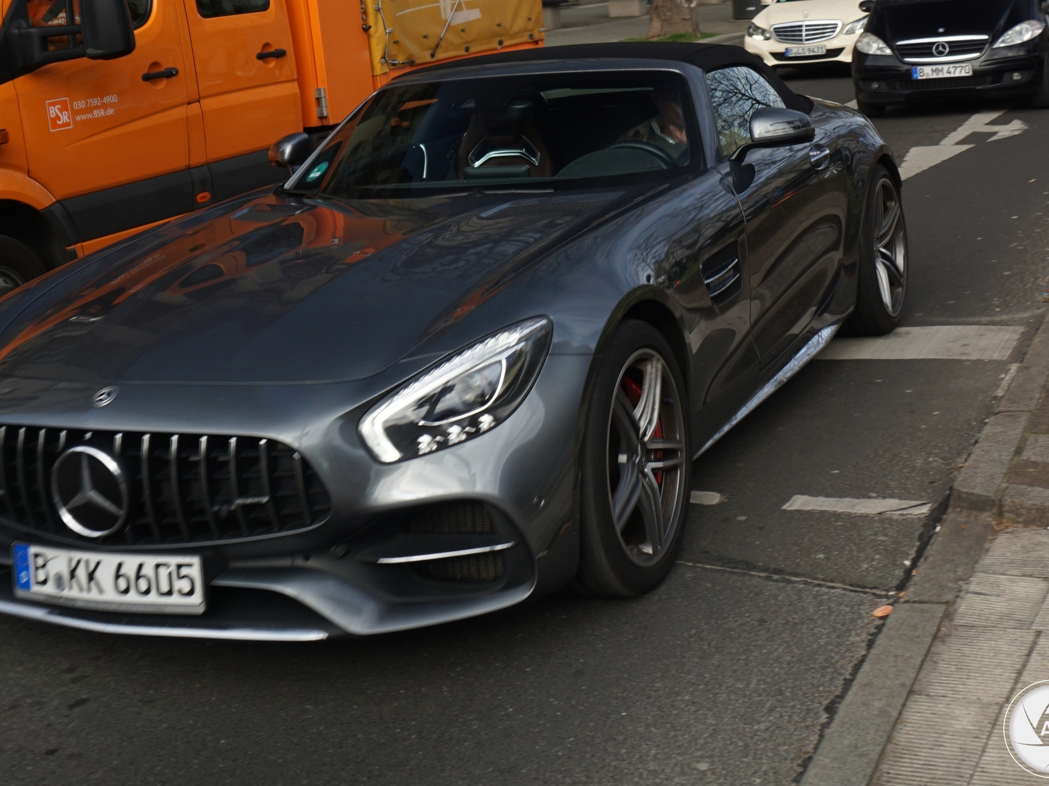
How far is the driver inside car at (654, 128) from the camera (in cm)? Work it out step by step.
Edges: (674, 85), (675, 163)
Real span ≈ 25.6 cm
Span in the image = √((675 - 674)² + (163 - 85)²) = 78 px
Focal length ≈ 1480 px
Distance = focal length · real span / span in the image = 1480 · 25.6 / 78 = 485.7 cm
